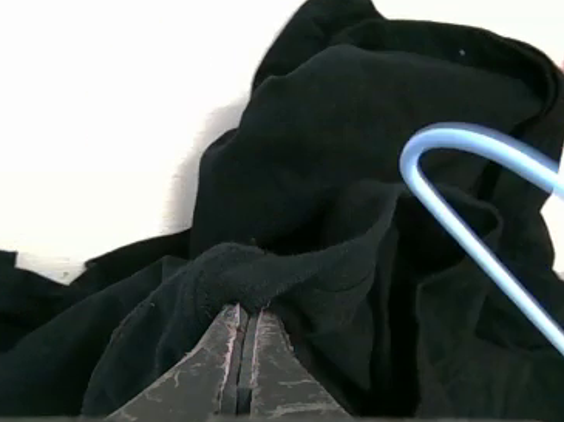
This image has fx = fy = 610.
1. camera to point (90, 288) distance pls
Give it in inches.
Its depth is about 10.8 in.
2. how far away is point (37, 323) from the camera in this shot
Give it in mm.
That's 259 mm.
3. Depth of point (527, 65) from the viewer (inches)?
Somewhere near 11.8 in.
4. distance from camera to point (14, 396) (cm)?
Looks like 22.8 cm.
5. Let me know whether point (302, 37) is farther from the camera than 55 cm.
No
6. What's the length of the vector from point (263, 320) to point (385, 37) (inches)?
Looks like 8.3 in.
